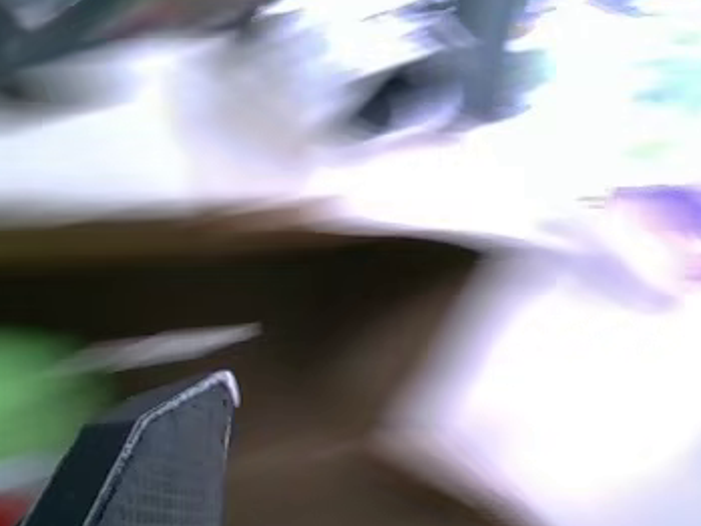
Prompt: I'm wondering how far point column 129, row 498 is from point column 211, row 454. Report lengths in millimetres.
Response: About 28 millimetres apart.

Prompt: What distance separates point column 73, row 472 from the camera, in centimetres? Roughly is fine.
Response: Its depth is about 7 centimetres.

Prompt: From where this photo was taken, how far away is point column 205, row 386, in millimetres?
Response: The camera is 102 millimetres from point column 205, row 386.

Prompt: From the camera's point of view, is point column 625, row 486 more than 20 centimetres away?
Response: yes

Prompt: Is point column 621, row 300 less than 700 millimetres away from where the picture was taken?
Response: yes

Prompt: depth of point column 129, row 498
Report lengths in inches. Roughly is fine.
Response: 3 inches from the camera.

